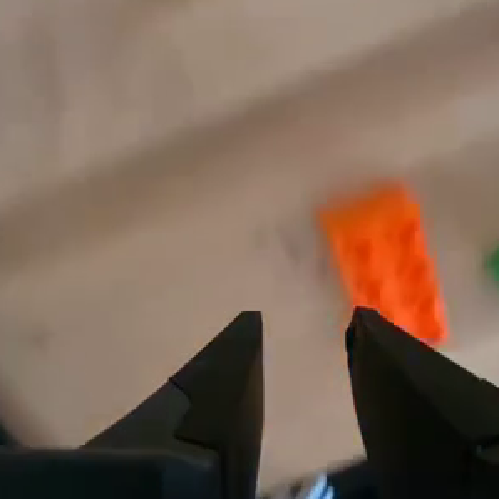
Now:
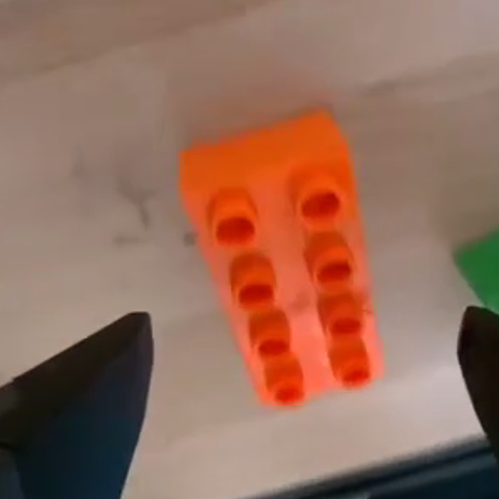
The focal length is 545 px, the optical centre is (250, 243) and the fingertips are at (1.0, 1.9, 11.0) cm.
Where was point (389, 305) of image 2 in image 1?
[448, 295]
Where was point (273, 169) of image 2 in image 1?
[373, 221]
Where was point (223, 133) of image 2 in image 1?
[335, 198]
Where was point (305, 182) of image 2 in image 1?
[391, 227]
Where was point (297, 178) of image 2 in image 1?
[387, 225]
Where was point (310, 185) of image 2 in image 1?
[395, 228]
